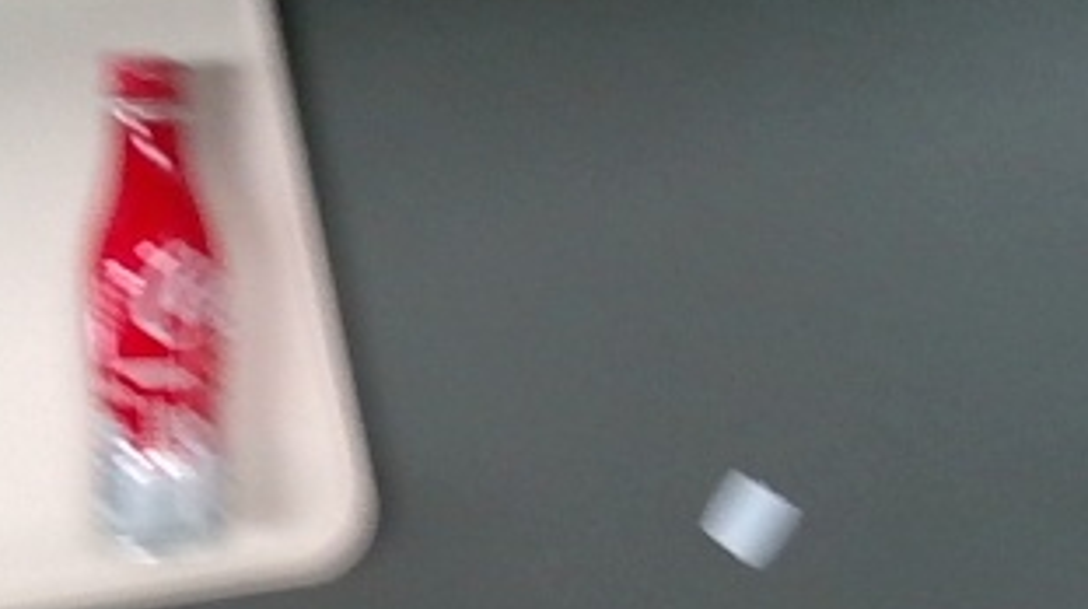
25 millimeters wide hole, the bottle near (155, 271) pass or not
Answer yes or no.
No
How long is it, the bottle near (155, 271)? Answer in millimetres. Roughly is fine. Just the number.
196
